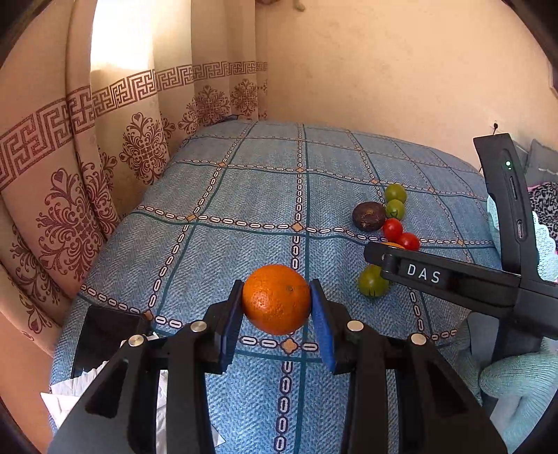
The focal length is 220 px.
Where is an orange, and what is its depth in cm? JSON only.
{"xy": [276, 293], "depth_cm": 10.0}
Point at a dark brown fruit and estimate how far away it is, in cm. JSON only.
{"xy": [369, 215], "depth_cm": 23.6}
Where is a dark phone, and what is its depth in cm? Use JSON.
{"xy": [107, 327], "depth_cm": 13.6}
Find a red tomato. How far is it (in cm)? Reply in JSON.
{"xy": [407, 240], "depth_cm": 21.0}
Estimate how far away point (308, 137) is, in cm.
44.1
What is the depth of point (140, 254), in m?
0.202
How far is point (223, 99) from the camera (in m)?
0.546
